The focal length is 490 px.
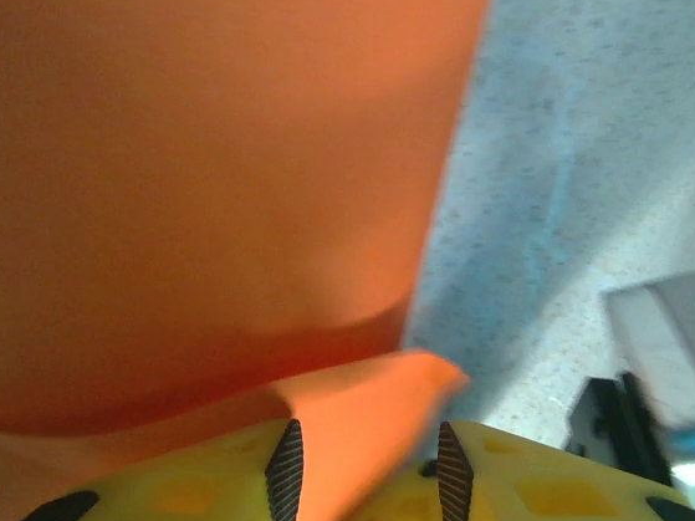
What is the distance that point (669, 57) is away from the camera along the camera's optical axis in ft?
0.69

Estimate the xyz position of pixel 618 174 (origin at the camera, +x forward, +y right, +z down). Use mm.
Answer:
(213, 122, -39)

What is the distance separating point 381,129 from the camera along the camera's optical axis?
101mm

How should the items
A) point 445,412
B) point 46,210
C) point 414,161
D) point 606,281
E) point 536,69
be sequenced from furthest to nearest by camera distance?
point 606,281, point 445,412, point 536,69, point 414,161, point 46,210

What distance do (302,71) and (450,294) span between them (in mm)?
83

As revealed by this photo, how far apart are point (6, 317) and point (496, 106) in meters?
0.12

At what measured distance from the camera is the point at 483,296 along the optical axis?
159 millimetres

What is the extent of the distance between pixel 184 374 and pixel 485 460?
2.10 inches

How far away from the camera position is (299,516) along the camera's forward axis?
0.407 feet

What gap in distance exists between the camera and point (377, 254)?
11.4 centimetres

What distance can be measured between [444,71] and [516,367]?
0.457 ft

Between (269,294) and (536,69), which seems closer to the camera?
(269,294)

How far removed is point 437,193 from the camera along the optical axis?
122mm

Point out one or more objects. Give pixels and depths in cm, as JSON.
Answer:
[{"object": "blurry grey block", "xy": [686, 342], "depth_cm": 8.4}]

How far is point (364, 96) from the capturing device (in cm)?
9.5

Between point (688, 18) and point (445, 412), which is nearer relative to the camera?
point (445, 412)

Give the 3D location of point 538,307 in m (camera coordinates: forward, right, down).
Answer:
(0.198, 0.080, 0.020)

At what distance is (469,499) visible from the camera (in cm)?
6.7
